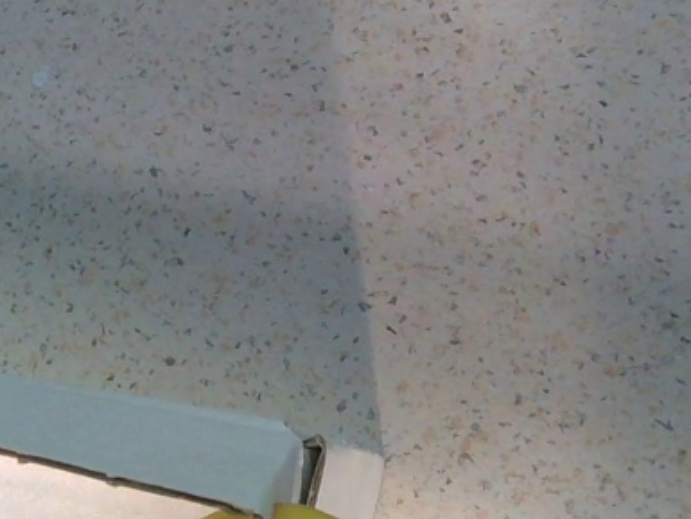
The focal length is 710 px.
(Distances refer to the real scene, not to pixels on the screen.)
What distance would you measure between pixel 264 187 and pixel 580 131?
0.111 meters

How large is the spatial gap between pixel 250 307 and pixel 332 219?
4.3cm

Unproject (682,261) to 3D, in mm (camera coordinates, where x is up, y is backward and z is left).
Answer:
(-1, -233, -105)

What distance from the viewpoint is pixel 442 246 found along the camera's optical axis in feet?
0.800

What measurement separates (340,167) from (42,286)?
0.400 feet

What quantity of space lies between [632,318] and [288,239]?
0.377ft

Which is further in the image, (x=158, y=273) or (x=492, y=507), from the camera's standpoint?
(x=158, y=273)

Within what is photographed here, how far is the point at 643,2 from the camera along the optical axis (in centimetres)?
26.1

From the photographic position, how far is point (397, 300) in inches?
9.46

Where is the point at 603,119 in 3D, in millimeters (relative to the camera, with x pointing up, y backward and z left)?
(47, -250, -87)

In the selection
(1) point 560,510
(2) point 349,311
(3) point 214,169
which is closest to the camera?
(1) point 560,510

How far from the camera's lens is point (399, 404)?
230 mm

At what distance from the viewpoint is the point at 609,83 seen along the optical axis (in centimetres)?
25.4

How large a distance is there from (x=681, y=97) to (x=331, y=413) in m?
0.157

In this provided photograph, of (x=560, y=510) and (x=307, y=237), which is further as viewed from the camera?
(x=307, y=237)

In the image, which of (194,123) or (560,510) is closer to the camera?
(560,510)

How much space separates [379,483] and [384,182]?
0.338 ft

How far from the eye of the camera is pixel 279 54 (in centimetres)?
27.5

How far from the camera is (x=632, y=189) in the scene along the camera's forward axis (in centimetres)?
24.2

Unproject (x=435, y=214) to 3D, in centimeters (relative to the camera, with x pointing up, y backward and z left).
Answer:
(1.5, -24.8, -3.0)

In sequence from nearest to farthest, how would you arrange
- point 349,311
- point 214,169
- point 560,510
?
point 560,510, point 349,311, point 214,169

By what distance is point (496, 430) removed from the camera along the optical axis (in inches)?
8.83

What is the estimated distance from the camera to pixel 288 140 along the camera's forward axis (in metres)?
0.263
